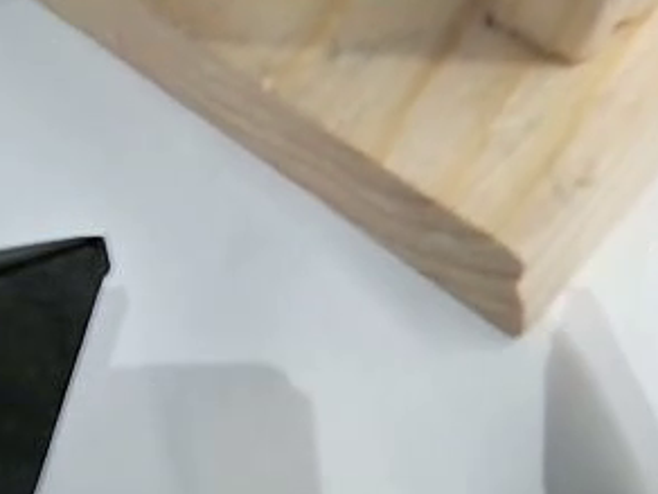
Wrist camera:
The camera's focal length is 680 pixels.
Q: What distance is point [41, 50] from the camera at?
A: 16.4 cm.
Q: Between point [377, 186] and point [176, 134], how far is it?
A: 5.5 cm.
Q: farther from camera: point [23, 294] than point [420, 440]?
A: No.
